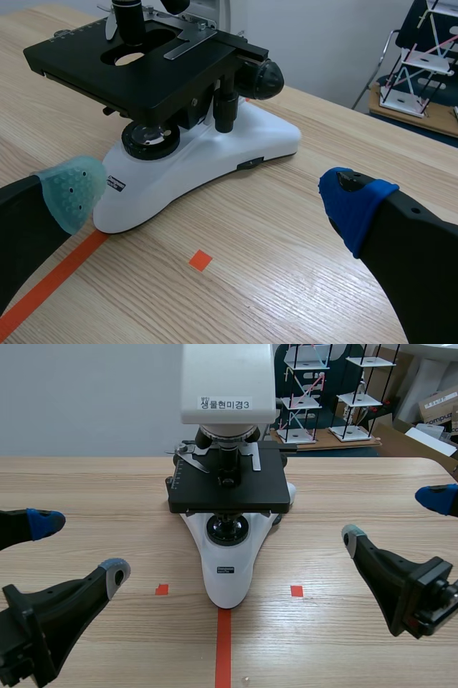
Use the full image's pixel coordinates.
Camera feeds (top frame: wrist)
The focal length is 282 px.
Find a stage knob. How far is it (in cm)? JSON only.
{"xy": [225, 108], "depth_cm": 29.8}
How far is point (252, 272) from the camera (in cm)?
31.0
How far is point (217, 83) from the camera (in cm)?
31.2
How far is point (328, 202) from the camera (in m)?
0.111
